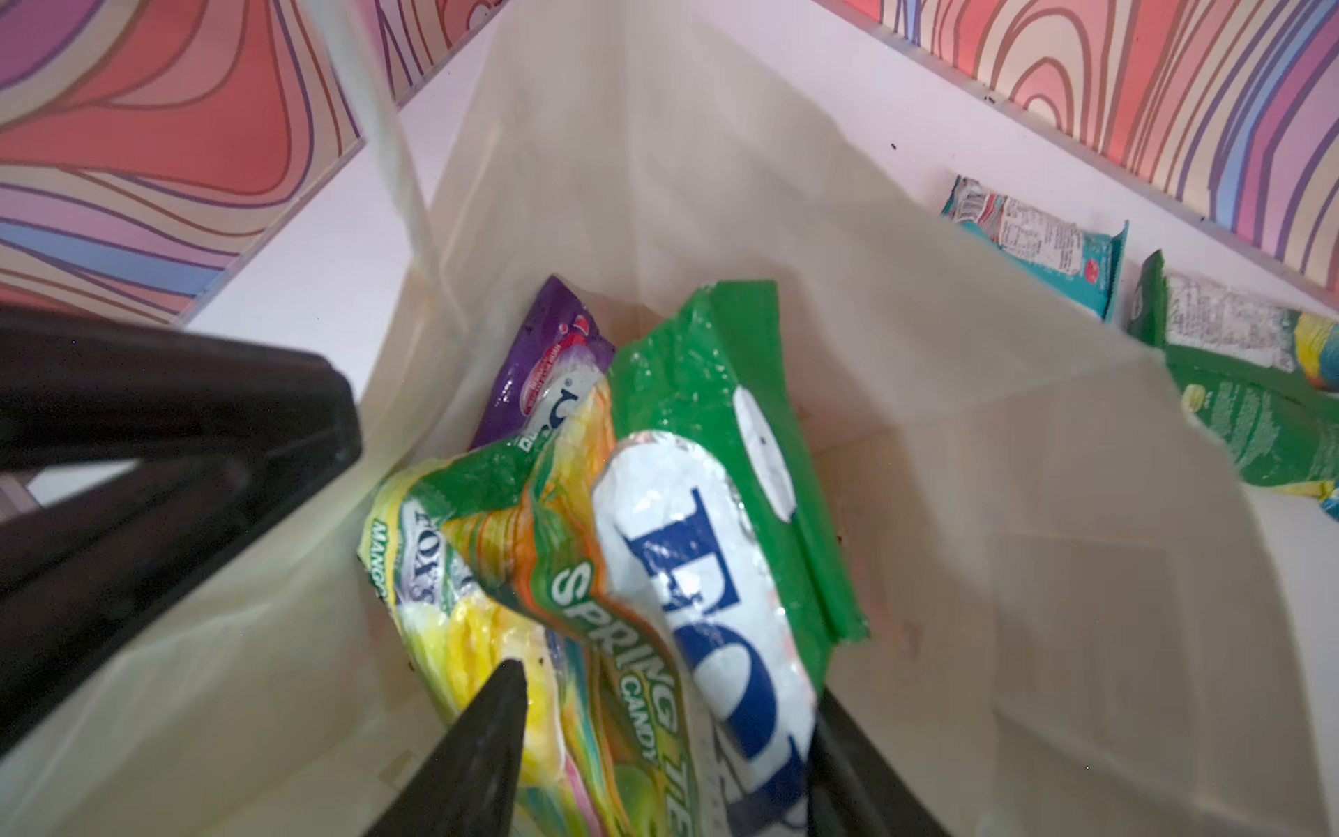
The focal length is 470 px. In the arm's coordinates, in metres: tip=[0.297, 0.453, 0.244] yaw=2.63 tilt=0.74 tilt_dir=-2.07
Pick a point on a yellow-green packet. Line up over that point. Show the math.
Yellow-green packet: at (434, 573)
Where the gripper would land: (651, 600)
Offset right in the picture ≈ -0.056 m
Offset up in the picture ≈ 0.019 m
Picture right, in the arm's axes = (cos(yaw), sin(yaw)) = (cos(2.63), sin(2.63)) = (-0.872, 0.490)
Picture up, in the arm's axes = (-sin(yaw), cos(yaw)) = (-0.490, -0.872)
Move = offset right × picture right + offset up × picture up = -0.056 × (-0.872, 0.490) + 0.019 × (-0.490, -0.872) = (0.040, -0.044) m
Target = tip + move = (0.297, 0.453) + (0.040, -0.044) = (0.337, 0.409) m
Length of the move = √(0.040² + (-0.044)²) = 0.059 m
Already lined up (within 0.02 m)? 0.059 ≥ 0.02, so no
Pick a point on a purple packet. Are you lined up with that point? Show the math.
Purple packet: at (552, 353)
Where the gripper would land: (651, 600)
Offset right in the picture ≈ -0.034 m
Offset up in the picture ≈ 0.084 m
Picture right, in the arm's axes = (cos(yaw), sin(yaw)) = (cos(2.63), sin(2.63)) = (-0.872, 0.490)
Picture up, in the arm's axes = (-sin(yaw), cos(yaw)) = (-0.490, -0.872)
Move = offset right × picture right + offset up × picture up = -0.034 × (-0.872, 0.490) + 0.084 × (-0.490, -0.872) = (-0.012, -0.090) m
Target = tip + move = (0.297, 0.453) + (-0.012, -0.090) = (0.285, 0.363) m
Length of the move = √((-0.012)² + (-0.090)²) = 0.091 m
Lined up (within 0.02 m)? 0.091 ≥ 0.02, so no
